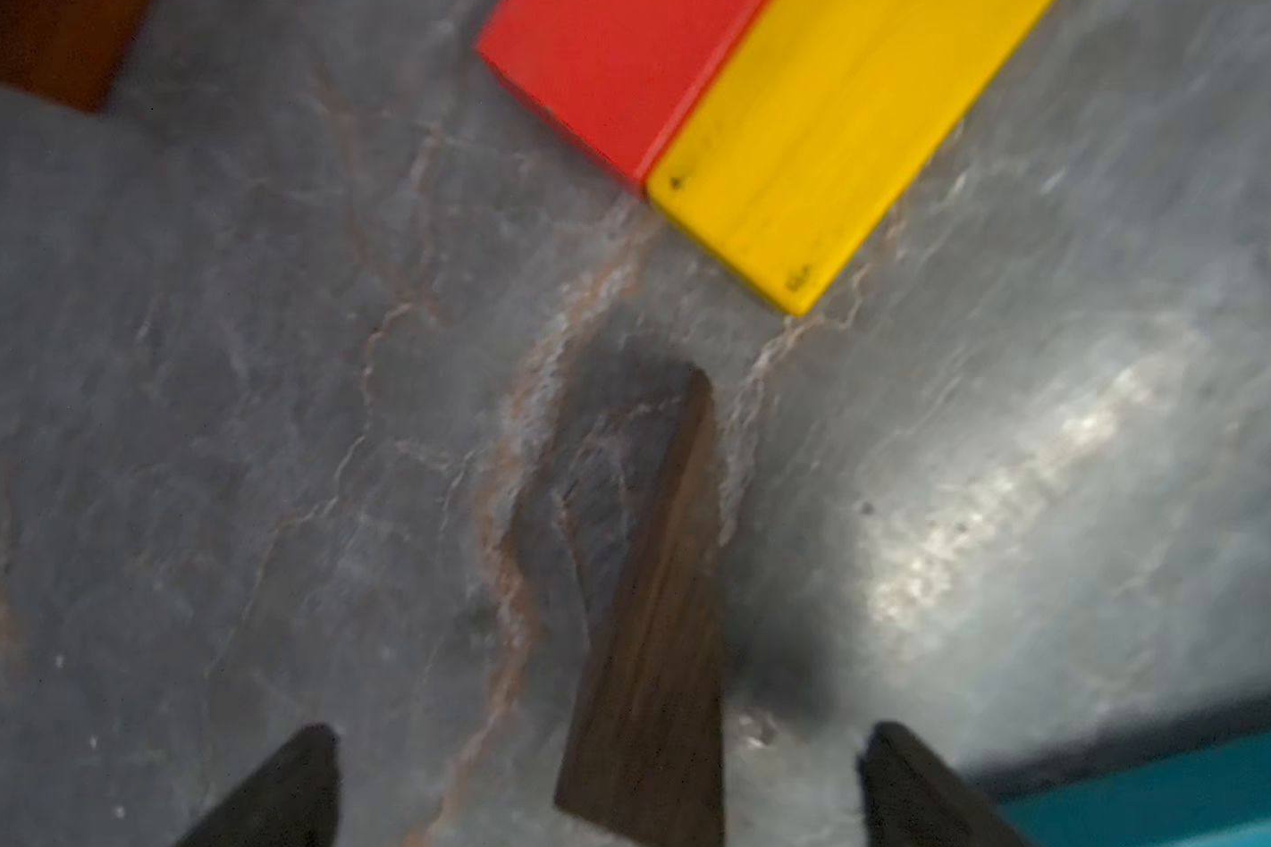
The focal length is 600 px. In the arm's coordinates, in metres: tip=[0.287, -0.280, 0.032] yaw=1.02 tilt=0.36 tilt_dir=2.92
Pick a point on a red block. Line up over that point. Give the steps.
Red block: at (643, 12)
Where the gripper would land: (590, 760)
Offset right in the image ≈ 0.007 m
Offset up in the image ≈ 0.103 m
Image right, in the arm's axes = (cos(yaw), sin(yaw)) = (cos(1.02), sin(1.02)) = (0.523, 0.852)
Image up, in the arm's axes = (-sin(yaw), cos(yaw)) = (-0.852, 0.523)
Move = offset right × image right + offset up × image up = 0.007 × (0.523, 0.852) + 0.103 × (-0.852, 0.523) = (-0.084, 0.060) m
Goal = tip + move = (0.287, -0.280) + (-0.084, 0.060) = (0.203, -0.220) m
Distance to move = √((-0.084)² + 0.060²) = 0.103 m
Lined up to begin with (within 0.02 m)? 0.103 ≥ 0.02, so no
